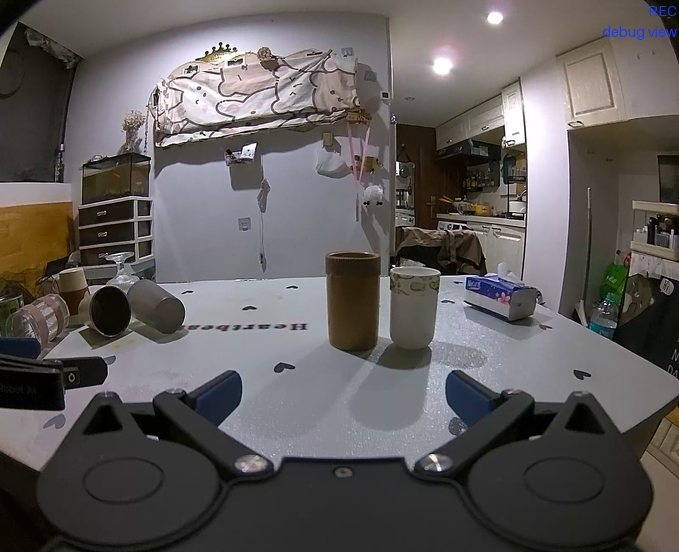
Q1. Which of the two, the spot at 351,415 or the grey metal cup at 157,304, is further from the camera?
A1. grey metal cup at 157,304

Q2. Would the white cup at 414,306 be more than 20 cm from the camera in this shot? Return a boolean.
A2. true

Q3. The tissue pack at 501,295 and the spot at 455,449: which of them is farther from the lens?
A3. tissue pack at 501,295

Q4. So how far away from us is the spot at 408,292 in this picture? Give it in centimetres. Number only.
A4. 36.6

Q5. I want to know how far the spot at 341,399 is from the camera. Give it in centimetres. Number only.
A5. 29.0

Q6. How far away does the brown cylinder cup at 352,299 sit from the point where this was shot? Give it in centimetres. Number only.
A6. 38.1

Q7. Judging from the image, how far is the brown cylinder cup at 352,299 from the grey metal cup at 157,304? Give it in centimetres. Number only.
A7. 28.6

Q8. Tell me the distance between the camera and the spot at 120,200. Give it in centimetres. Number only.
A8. 100.6

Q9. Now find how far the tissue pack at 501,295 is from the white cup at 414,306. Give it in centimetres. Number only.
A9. 21.2

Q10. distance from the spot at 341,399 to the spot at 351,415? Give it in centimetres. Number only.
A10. 2.8

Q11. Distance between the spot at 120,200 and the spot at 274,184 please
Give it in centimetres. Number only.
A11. 67.8

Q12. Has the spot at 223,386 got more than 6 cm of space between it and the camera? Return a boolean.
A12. true

